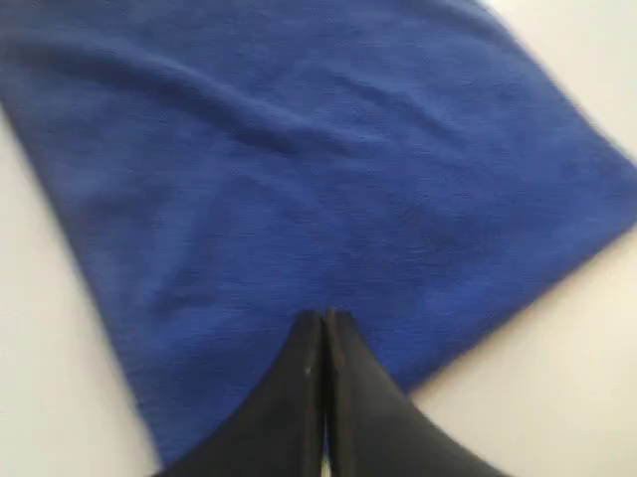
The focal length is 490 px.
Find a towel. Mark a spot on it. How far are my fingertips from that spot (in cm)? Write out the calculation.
Where the fingertips would meet: at (323, 346), depth: about 12.0 cm
Towel: at (300, 149), depth: about 25.7 cm
Forward = object depth - fingertip depth = 25.7 - 12.0 = 13.7 cm
Right of the fingertips: about -1.0 cm
Down from the fingertips: about -6.7 cm
Straight-line distance = sqrt(forward^2 + right^2 + down^2) = sqrt(13.7^2 + (-1.0)^2 + (-6.7)^2) = 15.3 cm
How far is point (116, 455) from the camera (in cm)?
19.9
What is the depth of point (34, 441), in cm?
19.5
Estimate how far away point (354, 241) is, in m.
0.247
